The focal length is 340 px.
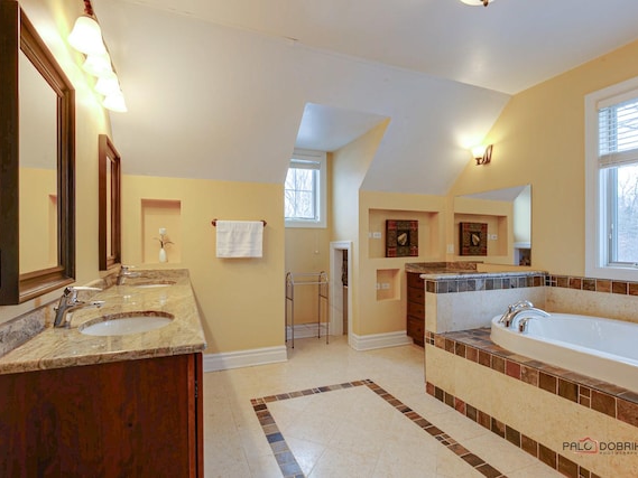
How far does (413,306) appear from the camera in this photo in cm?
379

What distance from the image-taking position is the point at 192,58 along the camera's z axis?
89.5 inches

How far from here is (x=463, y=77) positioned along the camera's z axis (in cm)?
290

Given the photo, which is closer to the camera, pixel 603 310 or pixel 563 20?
pixel 563 20

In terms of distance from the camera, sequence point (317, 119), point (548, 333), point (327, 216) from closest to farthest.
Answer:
point (548, 333), point (317, 119), point (327, 216)

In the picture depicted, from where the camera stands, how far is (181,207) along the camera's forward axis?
306 cm

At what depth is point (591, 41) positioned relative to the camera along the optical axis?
2.43 metres

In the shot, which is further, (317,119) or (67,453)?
(317,119)

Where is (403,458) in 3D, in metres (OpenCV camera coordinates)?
(0.45, 1.19, 1.83)

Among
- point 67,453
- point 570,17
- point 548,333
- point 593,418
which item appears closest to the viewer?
point 67,453

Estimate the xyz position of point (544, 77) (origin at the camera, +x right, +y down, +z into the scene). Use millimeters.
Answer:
(1951, -1401, 2953)

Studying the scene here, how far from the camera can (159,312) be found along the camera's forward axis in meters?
1.54

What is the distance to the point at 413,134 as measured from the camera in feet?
11.1

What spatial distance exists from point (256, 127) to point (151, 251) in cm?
149

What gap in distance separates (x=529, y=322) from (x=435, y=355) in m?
0.74

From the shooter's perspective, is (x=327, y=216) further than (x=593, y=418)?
Yes

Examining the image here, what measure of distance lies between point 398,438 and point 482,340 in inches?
35.6

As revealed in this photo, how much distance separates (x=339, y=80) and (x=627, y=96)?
2096 mm

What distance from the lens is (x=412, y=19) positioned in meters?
2.12

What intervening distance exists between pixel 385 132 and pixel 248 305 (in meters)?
2.15

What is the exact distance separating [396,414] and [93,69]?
8.90ft

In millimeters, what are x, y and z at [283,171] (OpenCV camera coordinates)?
(-354, -658, 3268)

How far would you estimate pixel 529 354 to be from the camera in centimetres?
204
